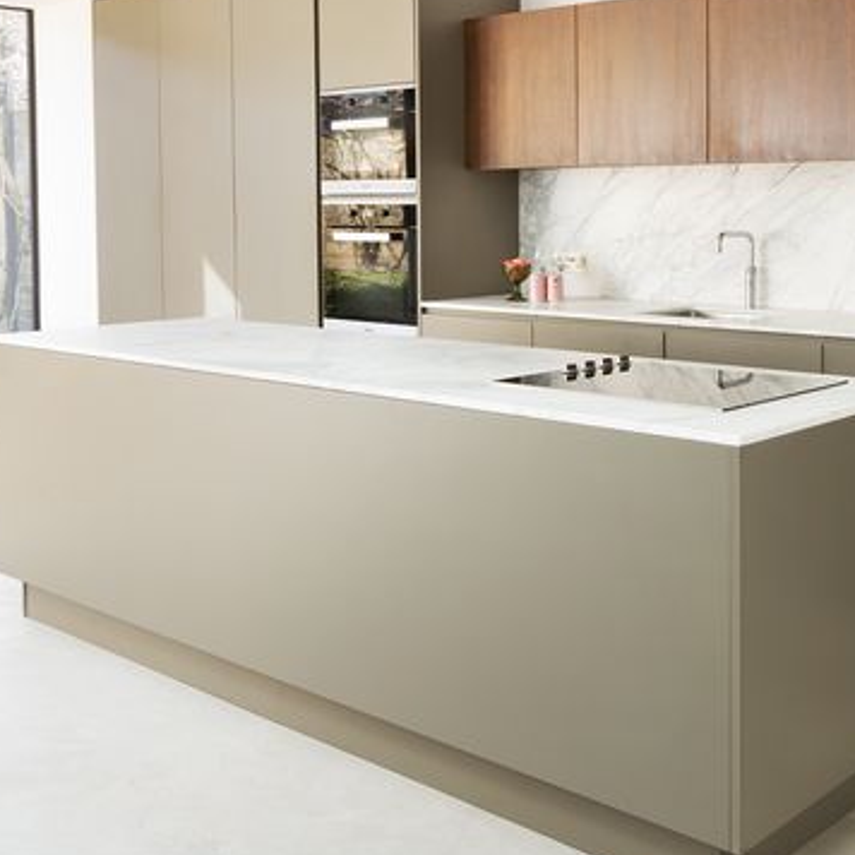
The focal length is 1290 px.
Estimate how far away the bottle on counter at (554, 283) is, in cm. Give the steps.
Opposite edges: (554, 258), (555, 304)
Physical size: about 20.2 cm
Size in the image = sqrt((555 - 554)^2 + (304 - 258)^2) = 46 px
Depth = focal length * physical size / size in the image = 1290 * 20.2 / 46 = 566.5 cm
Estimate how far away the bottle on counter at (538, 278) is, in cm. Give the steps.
Opposite edges: (537, 256), (537, 305)
Physical size: about 21.3 cm
Size in the image = 305 - 256 = 49 px
Depth = focal length * physical size / size in the image = 1290 * 21.3 / 49 = 560.8 cm
